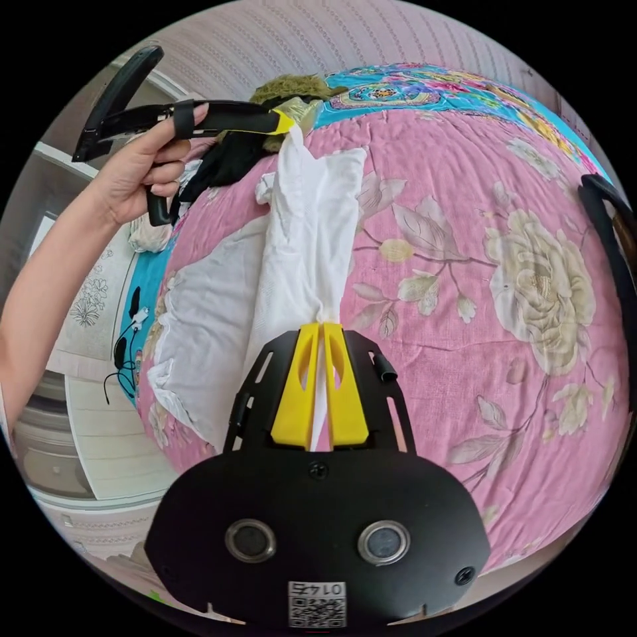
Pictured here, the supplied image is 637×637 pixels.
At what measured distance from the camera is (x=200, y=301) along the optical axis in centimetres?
29.0

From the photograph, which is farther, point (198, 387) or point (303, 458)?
point (198, 387)

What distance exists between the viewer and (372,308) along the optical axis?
7.11 inches

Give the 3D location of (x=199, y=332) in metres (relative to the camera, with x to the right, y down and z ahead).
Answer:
(-0.197, 0.014, 0.275)

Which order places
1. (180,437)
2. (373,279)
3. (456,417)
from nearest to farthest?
1. (456,417)
2. (373,279)
3. (180,437)

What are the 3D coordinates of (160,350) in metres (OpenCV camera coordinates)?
(-0.344, 0.060, 0.322)

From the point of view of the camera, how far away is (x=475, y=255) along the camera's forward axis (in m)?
0.14

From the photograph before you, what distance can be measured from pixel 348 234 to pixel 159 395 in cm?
42.3

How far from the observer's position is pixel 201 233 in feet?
1.19

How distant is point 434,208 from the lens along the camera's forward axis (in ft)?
0.55

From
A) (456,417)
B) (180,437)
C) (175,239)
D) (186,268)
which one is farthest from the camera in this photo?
(175,239)

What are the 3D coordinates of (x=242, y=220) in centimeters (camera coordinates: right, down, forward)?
(-13.6, -18.8, 29.3)

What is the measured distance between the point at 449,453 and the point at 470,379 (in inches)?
2.74

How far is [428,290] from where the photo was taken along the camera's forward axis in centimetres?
16.3

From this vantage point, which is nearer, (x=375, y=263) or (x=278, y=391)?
(x=278, y=391)

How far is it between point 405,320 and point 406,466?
0.470 feet

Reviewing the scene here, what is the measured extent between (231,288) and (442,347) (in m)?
0.27

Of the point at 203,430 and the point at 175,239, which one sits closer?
the point at 203,430

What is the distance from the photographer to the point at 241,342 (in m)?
0.23

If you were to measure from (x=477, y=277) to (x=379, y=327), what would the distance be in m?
0.12

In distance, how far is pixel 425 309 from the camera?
160mm

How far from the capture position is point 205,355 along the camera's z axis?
0.25 m

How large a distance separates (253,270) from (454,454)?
12.45 inches
